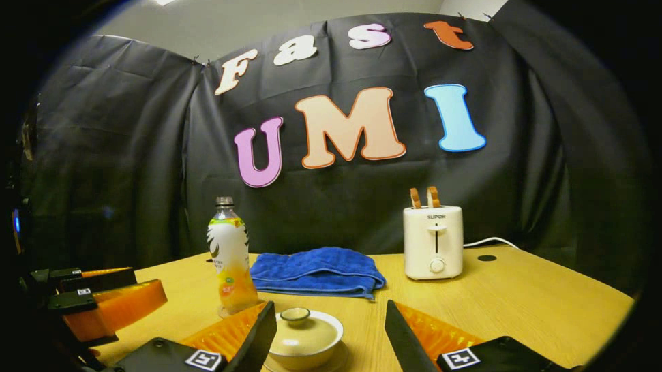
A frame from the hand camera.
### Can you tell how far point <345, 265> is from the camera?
About 43.5 centimeters

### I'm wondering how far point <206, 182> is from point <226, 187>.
About 14.8 centimeters

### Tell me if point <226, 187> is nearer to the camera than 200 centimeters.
Yes

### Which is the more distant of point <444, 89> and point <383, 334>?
Point <444, 89>

